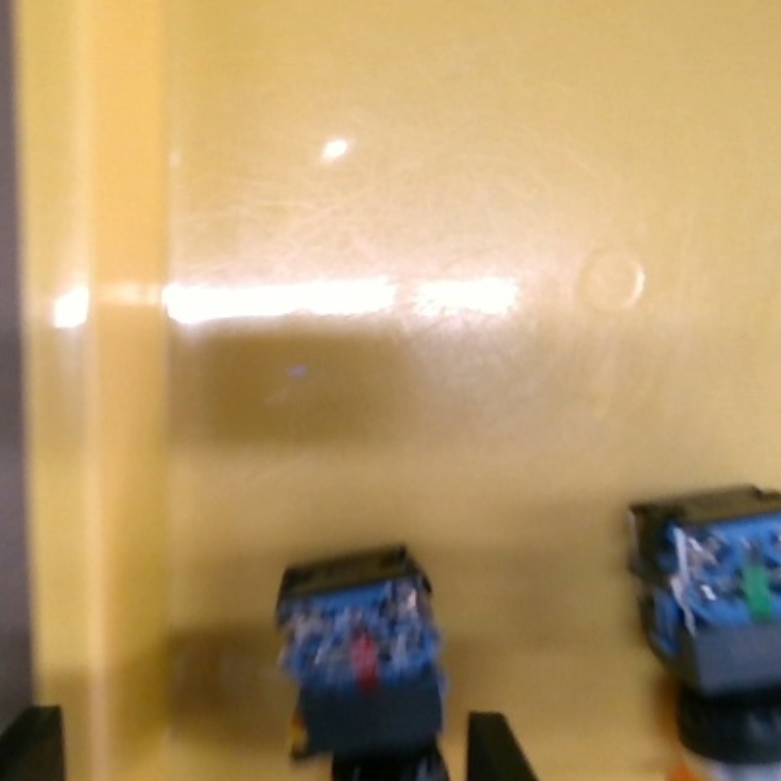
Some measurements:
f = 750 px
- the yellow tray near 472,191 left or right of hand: right
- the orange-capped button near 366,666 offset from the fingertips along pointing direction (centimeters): 0.8
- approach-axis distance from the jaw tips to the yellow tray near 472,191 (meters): 0.028
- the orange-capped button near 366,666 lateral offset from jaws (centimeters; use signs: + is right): 2.1
